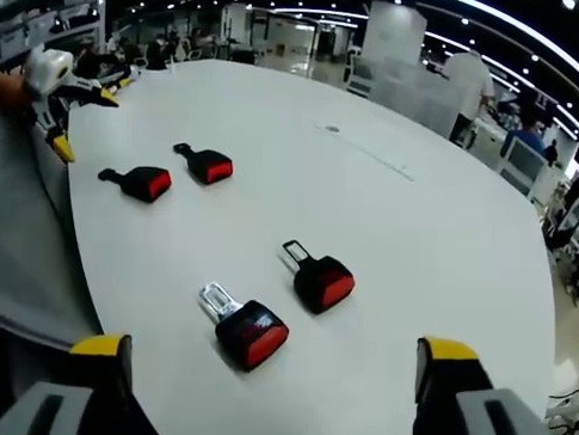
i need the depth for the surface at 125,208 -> Approximately 29.2 cm
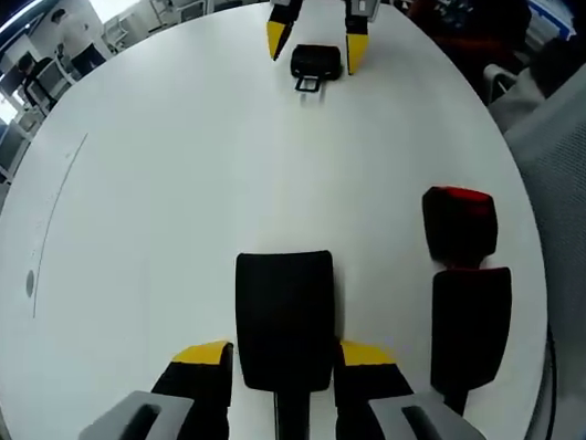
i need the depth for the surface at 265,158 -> Approximately 17.0 cm
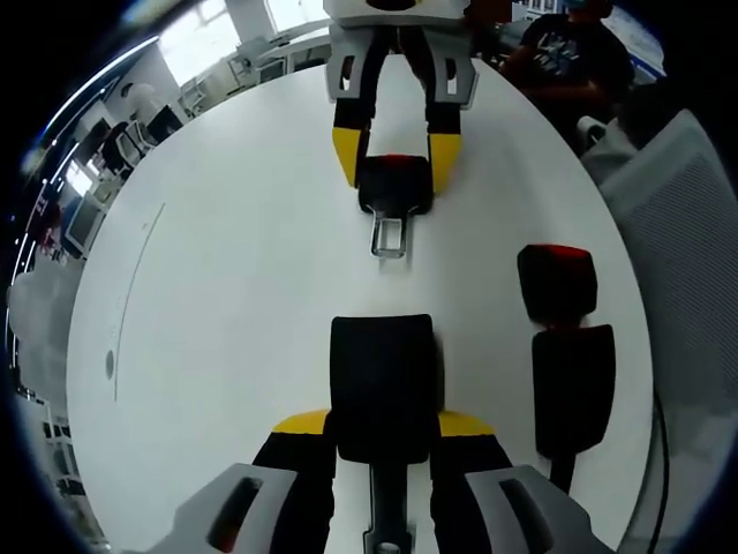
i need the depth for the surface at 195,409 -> Approximately 13.3 cm
